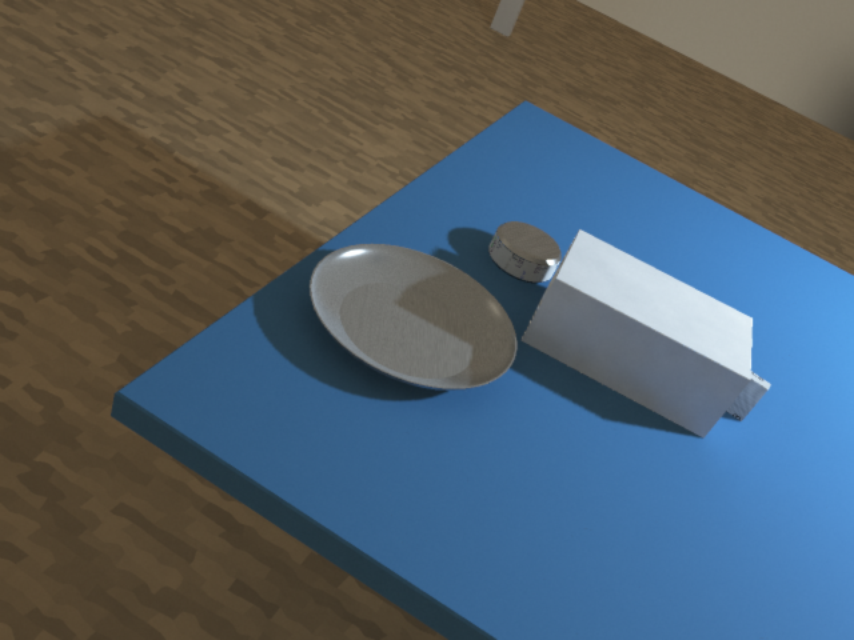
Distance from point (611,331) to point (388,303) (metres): 0.229
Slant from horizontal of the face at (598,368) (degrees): 90
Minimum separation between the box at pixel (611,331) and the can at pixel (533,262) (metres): 0.006
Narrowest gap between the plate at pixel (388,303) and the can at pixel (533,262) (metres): 0.088
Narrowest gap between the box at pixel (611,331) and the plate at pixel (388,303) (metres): 0.024
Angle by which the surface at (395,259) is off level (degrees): 37
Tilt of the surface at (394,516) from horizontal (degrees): 0
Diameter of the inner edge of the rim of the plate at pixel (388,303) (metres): 0.212
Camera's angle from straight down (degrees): 55
